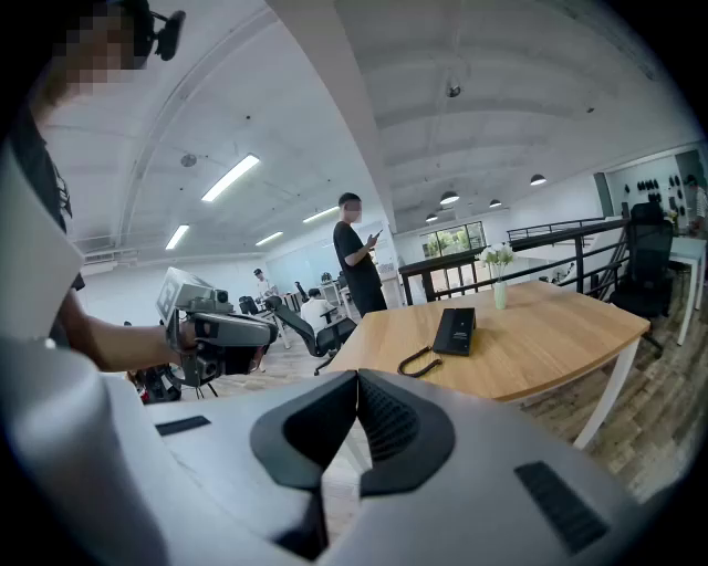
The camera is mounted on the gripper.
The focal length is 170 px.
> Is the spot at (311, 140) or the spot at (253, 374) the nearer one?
spot at (253, 374)
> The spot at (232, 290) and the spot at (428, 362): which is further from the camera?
spot at (232, 290)
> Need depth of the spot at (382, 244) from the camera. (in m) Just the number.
5.70
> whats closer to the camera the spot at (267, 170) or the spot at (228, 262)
spot at (267, 170)
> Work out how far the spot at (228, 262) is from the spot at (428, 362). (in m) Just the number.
6.06
